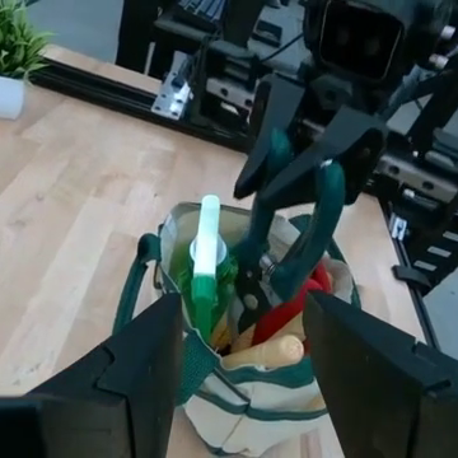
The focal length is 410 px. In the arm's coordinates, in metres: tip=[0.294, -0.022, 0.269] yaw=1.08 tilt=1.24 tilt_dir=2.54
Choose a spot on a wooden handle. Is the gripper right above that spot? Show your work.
Wooden handle: pixel (274, 350)
Spot straight below the gripper: below the picture
Offset right in the picture ≈ 0.072 m
Offset up in the picture ≈ 0.074 m
Picture right, in the arm's axes = (cos(yaw), sin(yaw)) = (cos(1.08), sin(1.08)) = (0.471, 0.882)
Picture up, in the arm's axes = (-sin(yaw), cos(yaw)) = (-0.882, 0.471)
Move = offset right · picture right + offset up · picture up = 0.072 · (0.471, 0.882) + 0.074 · (-0.882, 0.471) = (-0.031, 0.098) m
New position = tip + move = (0.294, -0.022) + (-0.031, 0.098) = (0.263, 0.076) m
Length of the move = √((-0.031)² + 0.098²) = 0.103 m
Lined up (within 0.02 m)? 0.103 ≥ 0.02, so no
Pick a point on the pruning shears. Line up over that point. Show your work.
Pruning shears: pixel (328, 209)
Spot straight below the gripper: below the picture
Offset right in the picture ≈ 0.063 m
Offset up in the picture ≈ 0.095 m
Picture right, in the arm's axes = (cos(yaw), sin(yaw)) = (cos(1.08), sin(1.08)) = (0.471, 0.882)
Picture up, in the arm's axes = (-sin(yaw), cos(yaw)) = (-0.882, 0.471)
Move = offset right · picture right + offset up · picture up = 0.063 · (0.471, 0.882) + 0.095 · (-0.882, 0.471) = (-0.054, 0.100) m
New position = tip + move = (0.294, -0.022) + (-0.054, 0.100) = (0.240, 0.078) m
Length of the move = √((-0.054)² + 0.100²) = 0.114 m
Lined up before the move (within 0.02 m)? 0.114 ≥ 0.02, so no
